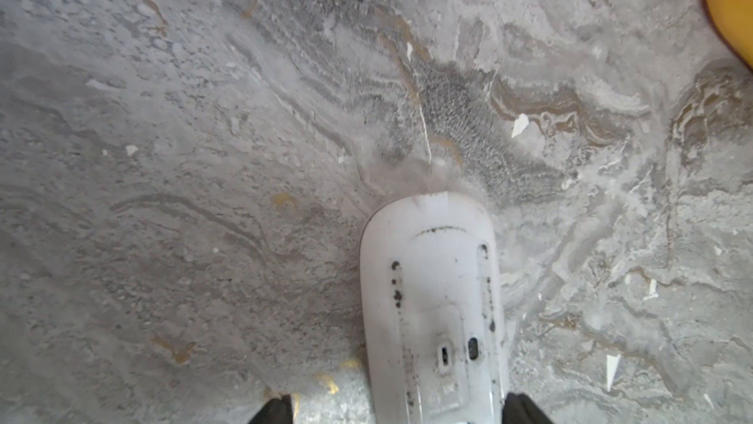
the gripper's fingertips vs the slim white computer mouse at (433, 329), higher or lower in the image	Lower.
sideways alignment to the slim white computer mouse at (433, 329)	Right: 1.2 cm.
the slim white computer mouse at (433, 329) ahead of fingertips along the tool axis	2.3 cm.
